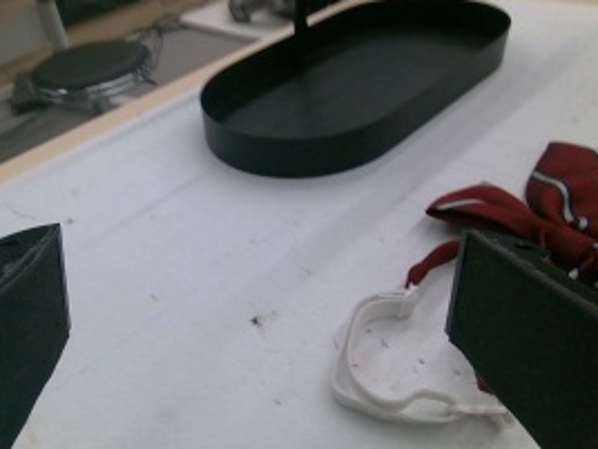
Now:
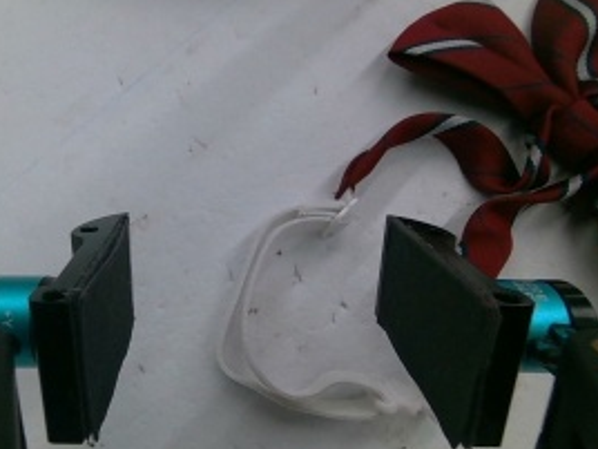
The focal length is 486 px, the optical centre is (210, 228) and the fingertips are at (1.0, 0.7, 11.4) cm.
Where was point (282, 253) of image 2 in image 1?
[371, 331]
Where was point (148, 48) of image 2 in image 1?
[269, 223]
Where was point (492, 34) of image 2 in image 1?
[496, 198]
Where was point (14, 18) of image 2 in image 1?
[184, 212]
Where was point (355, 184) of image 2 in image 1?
[417, 282]
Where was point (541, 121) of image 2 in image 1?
[538, 239]
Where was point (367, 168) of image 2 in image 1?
[423, 271]
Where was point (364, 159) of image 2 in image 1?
[419, 266]
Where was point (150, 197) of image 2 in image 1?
[277, 302]
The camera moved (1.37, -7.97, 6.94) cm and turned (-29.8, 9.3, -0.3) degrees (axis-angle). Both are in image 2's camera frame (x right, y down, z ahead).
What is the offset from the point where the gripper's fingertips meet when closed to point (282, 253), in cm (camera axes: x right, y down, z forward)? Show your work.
Match in image 1: (371, 331)
Lens distortion: small
Corrected for the turn = (371, 331) rotated by (29.8, -9.3, 0.3) degrees = (289, 73)
Disparity in y = 73 - 253 = -180 px
Pixels from centre = 73 - 228 = -155 px
Depth = (focal length * move down - pixels from centre * move ahead) / disparity = (486 * (-7.97) - (-155) * 6.94) / (-180) = (-3873.42 - (-1075.7)) / (-180) = -2797.72 / (-180) = 15.5 cm
Right of the camera = (x - centre x) * depth / focal length = (282 - 210) * 15.5 / 486 = 2.3 cm
Down from the camera = (y - centre y) * depth / focal length = (253 - 228) * 15.5 / 486 = 0.8 cm
From the fingertips = (right, down, depth) - fingertips = (2.3, 0.8, 15.5) - (1.0, 0.7, 11.4) = (1.3, 0.1, 4.1) cm
Between the fingers? no
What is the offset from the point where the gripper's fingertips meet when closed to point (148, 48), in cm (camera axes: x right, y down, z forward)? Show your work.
Match in image 1: (269, 223)
Lens distortion: small
Corrected for the turn = (269, 223) rotated by (29.8, -9.3, 0.3) degrees = (192, -56)
Disparity in y = -56 - 48 = -104 px
Pixels from centre = -56 - 228 = -284 px
Depth = (focal length * move down - pixels from centre * move ahead) / disparity = (486 * (-7.97) - (-284) * 6.94) / (-104) = (-3873.42 - (-1970.96)) / (-104) = -1902.46 / (-104) = 18.3 cm
Right of the camera = (x - centre x) * depth / focal length = (148 - 210) * 18.3 / 486 = -2.3 cm
Down from the camera = (y - centre y) * depth / focal length = (48 - 228) * 18.3 / 486 = -6.8 cm
From the fingertips = (right, down, depth) - fingertips = (-2.3, -6.8, 18.3) - (1.0, 0.7, 11.4) = (-3.3, -7.5, 6.9) cm
Between the fingers? no
